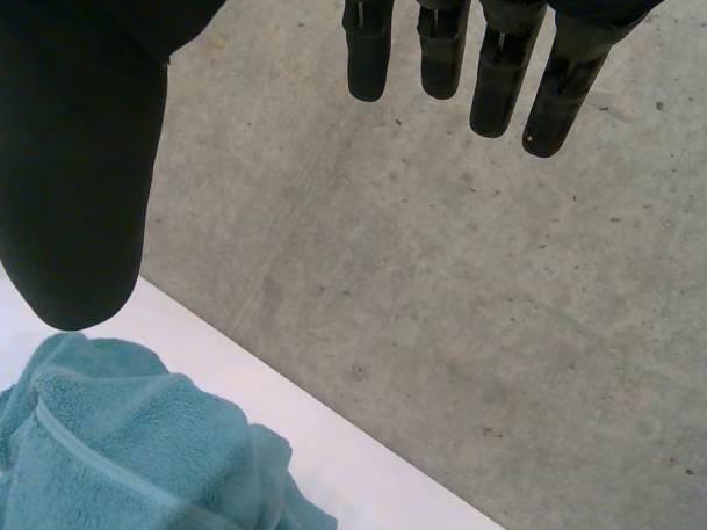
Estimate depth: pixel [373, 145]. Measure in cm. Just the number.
67.3
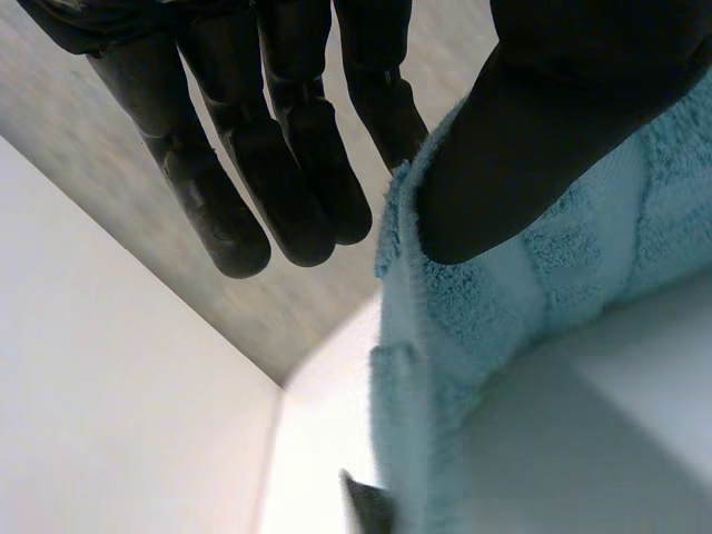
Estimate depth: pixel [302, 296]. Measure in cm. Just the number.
62.0
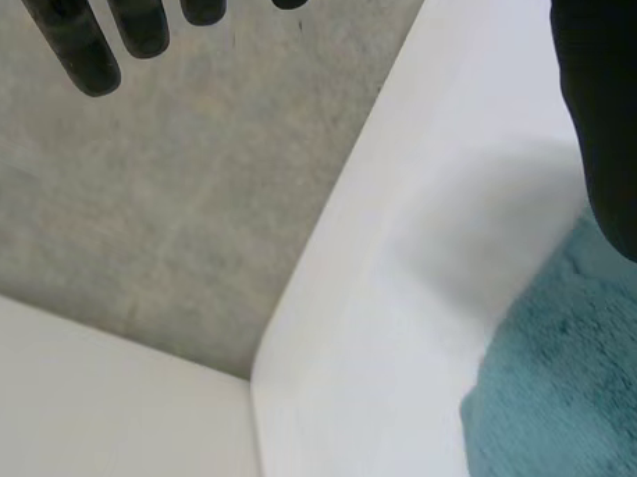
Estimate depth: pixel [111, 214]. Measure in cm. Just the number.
53.1
